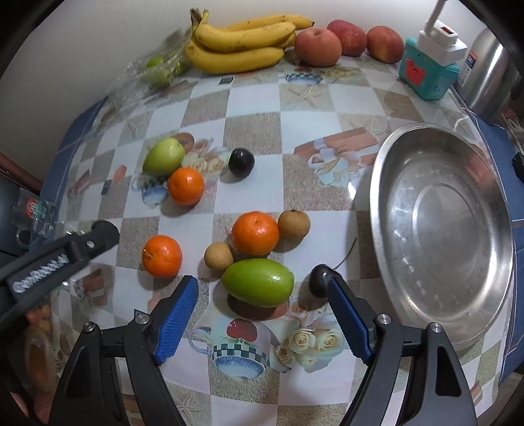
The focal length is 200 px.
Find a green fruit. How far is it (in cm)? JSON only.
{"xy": [262, 283], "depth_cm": 13.8}
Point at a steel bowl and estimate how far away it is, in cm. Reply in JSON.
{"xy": [426, 164], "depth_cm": 16.5}
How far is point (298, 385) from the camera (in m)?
0.136
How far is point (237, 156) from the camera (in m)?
0.179
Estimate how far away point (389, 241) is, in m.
0.154
